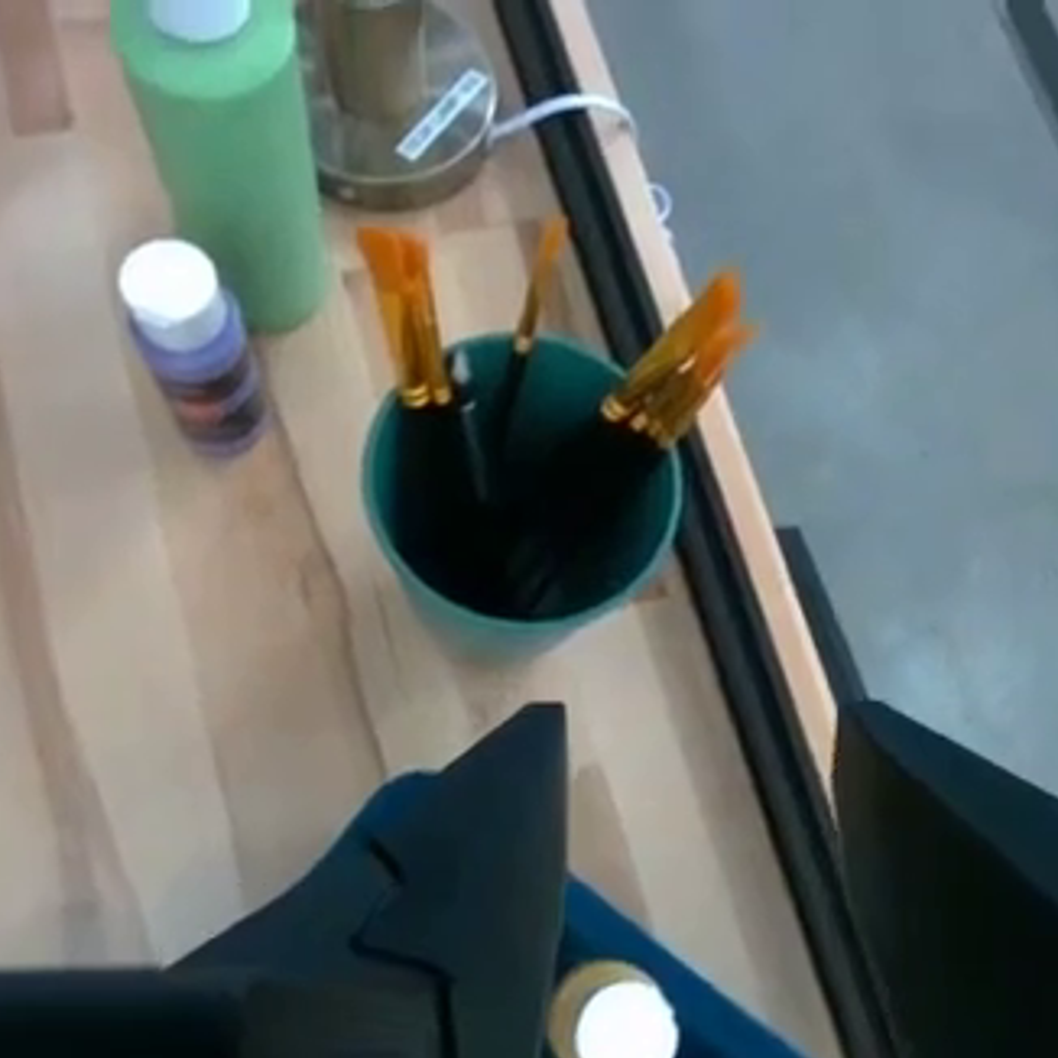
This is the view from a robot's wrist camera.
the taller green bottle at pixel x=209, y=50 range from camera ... 0.287 meters
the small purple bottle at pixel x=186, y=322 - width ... 0.033 meters
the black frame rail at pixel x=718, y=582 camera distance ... 0.402 meters
